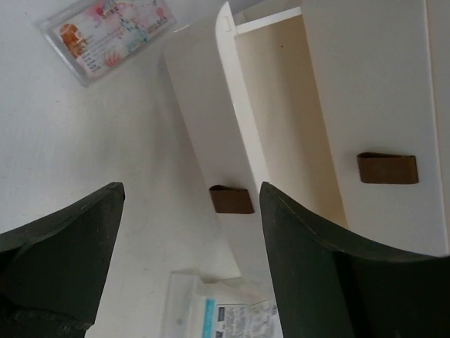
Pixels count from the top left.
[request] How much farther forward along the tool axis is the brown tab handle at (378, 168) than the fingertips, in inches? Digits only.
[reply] 2
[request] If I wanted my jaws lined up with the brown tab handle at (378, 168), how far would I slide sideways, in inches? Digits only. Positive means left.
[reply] -5
